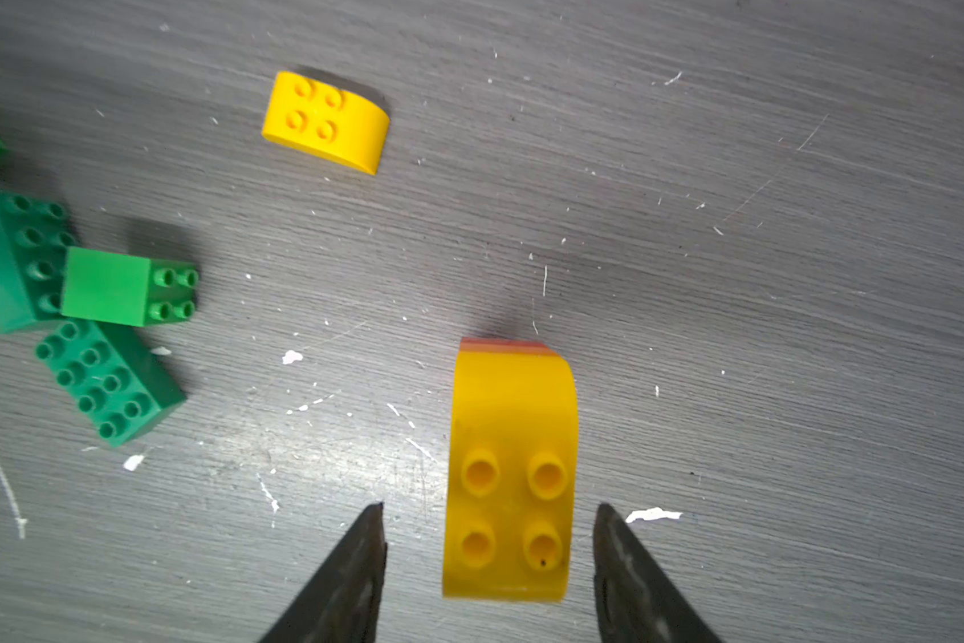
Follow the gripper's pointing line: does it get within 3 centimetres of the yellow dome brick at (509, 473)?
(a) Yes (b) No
a
